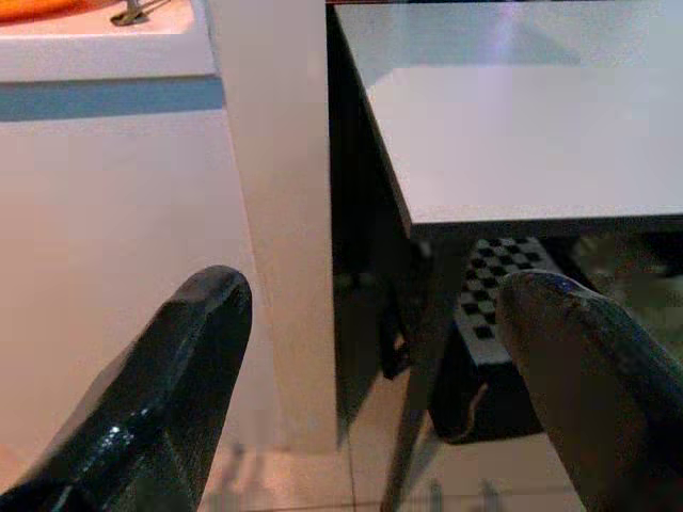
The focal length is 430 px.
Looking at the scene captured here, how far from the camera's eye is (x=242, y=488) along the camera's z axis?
2.738 ft

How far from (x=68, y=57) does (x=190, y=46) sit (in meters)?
0.107

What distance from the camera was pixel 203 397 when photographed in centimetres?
7.1

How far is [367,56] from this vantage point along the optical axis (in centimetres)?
55.9

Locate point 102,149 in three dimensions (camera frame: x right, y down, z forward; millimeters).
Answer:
(-239, -104, 432)

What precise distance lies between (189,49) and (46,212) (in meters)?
0.264

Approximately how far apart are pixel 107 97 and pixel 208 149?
3.90 inches

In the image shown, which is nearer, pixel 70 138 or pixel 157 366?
pixel 157 366

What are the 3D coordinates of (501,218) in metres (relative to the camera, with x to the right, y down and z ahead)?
(0.105, -0.023, 0.286)

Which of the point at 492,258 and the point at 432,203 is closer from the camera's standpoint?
the point at 432,203

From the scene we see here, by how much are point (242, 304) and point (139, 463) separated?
4.5cm

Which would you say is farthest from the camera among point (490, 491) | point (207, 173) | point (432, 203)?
point (490, 491)

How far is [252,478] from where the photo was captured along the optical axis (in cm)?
84.6

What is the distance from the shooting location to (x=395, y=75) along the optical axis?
1.638 feet

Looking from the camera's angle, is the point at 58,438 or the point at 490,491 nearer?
the point at 58,438

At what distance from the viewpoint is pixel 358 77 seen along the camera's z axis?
499 mm

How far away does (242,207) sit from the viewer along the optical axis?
1.590ft

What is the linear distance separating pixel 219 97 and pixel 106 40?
99 millimetres

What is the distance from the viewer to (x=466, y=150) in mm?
359

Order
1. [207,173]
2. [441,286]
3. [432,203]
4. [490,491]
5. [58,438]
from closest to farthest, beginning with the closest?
[58,438]
[432,203]
[441,286]
[207,173]
[490,491]

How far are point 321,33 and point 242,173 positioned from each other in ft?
0.518

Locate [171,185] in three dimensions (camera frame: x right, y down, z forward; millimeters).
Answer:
(-183, -73, 463)

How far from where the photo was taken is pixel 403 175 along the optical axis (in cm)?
33.2
